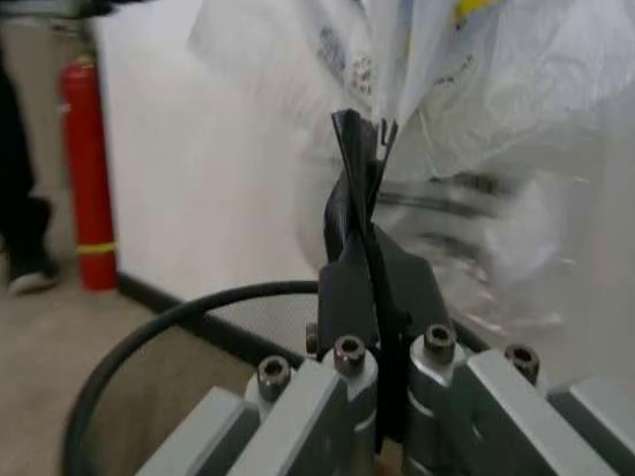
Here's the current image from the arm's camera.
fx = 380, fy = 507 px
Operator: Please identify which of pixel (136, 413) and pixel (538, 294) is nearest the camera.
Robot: pixel (538, 294)
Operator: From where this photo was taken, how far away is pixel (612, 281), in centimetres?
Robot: approx. 36.6 cm
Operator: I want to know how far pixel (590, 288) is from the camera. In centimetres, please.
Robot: approx. 37.6 cm
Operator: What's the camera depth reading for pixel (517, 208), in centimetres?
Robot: approx. 37.5 cm
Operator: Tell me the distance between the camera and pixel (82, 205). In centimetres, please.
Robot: approx. 89.1 cm
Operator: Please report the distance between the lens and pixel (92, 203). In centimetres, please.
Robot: approx. 88.7 cm
